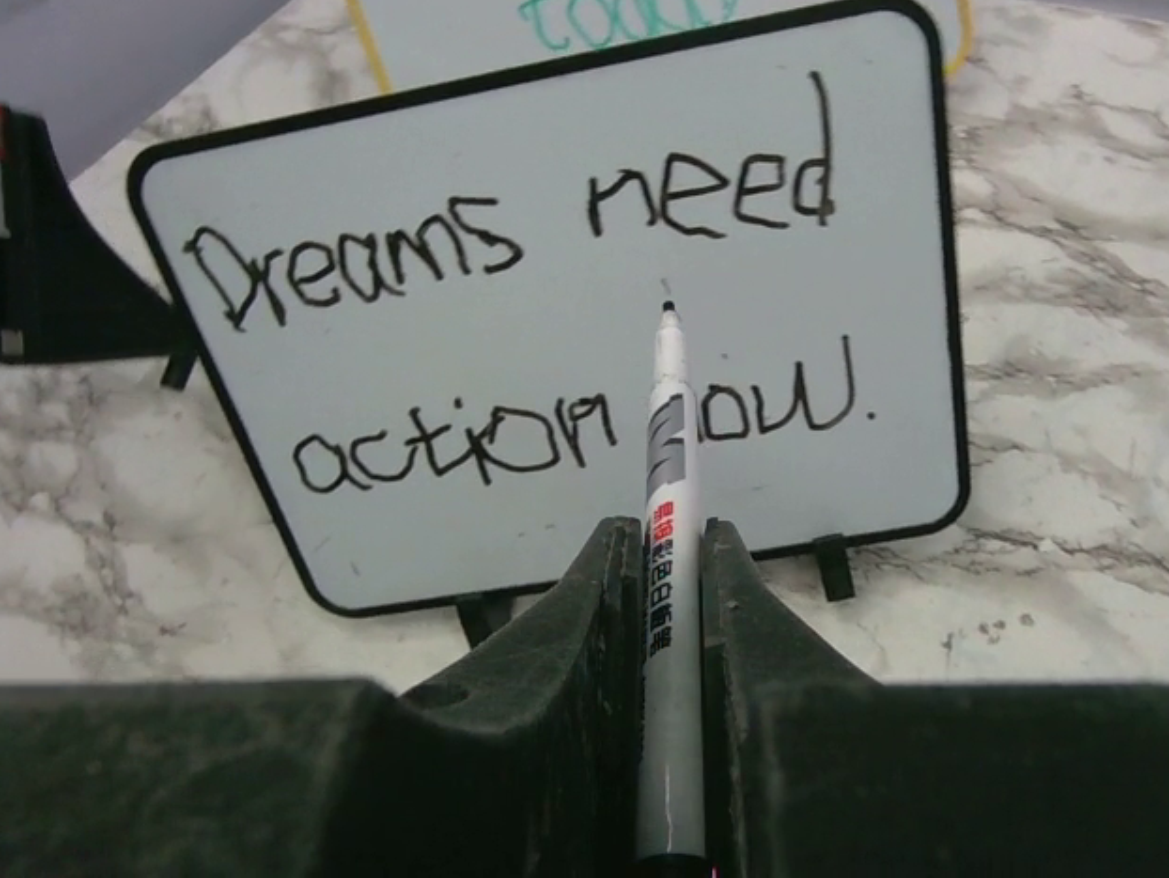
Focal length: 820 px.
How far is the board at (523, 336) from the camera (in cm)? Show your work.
Real size ≈ 29.6 cm
Edge pixels: (218, 396), (954, 253)
Size in the image = √((954 - 218)² + (396 - 253)²) = 750 px
Distance = focal length · real size / size in the image = 820 · 29.6 / 750 = 32.4 cm
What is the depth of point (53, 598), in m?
0.424
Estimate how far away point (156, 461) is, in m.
0.462
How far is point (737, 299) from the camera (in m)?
0.309
